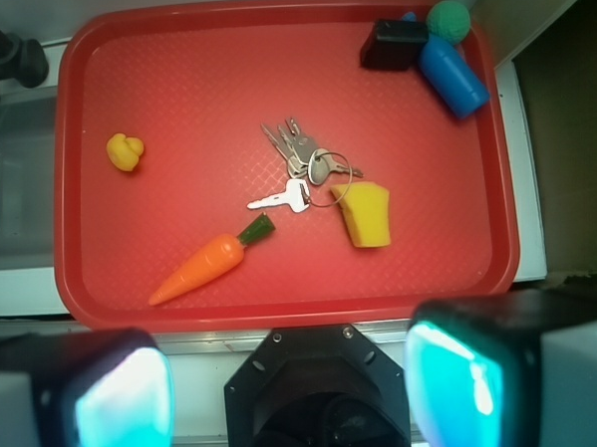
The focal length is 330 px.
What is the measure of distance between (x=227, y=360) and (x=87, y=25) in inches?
13.30

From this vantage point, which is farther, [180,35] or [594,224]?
[180,35]

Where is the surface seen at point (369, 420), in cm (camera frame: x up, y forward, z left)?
(-11.8, 19.0, -4.3)

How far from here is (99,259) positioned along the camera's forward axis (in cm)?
28.3

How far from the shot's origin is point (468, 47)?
0.302 meters

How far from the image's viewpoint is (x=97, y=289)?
28.0 cm

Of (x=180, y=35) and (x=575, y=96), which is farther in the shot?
(x=180, y=35)

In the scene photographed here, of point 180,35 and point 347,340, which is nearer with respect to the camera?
point 347,340

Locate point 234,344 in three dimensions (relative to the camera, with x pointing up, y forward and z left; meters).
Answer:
(-0.102, 0.271, 0.053)

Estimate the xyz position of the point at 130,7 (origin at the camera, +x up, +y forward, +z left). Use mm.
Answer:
(202, 290, 157)

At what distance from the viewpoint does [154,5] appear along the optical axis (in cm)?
29.3

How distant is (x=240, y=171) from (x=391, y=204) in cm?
13.8

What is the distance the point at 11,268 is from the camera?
0.281 meters

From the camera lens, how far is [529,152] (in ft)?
1.014

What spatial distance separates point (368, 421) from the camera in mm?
190

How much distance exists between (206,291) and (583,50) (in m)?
0.373

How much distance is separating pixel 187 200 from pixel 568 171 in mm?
342

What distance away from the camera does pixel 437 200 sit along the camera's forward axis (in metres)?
0.298

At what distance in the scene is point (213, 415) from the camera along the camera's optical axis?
10.73 inches

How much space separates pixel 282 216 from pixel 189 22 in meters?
0.204

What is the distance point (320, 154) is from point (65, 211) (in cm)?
22.9
